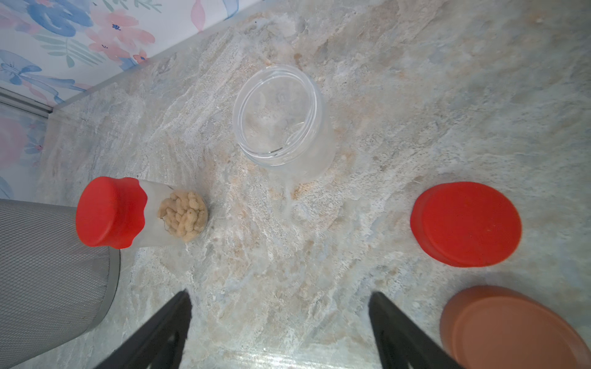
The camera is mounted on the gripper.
The side of the gripper that the brown lid @ (511, 326) is on is the right.
For the arm to point straight at the brown lid @ (511, 326), its up/down shift in the gripper's own frame is 7.2 cm down.
Right now, the loose red lid @ (467, 223) is 17.0 cm from the gripper tips.
In the pointing direction, the distance still to close between the jaws and the brown lid @ (511, 326) is 3.5 cm.
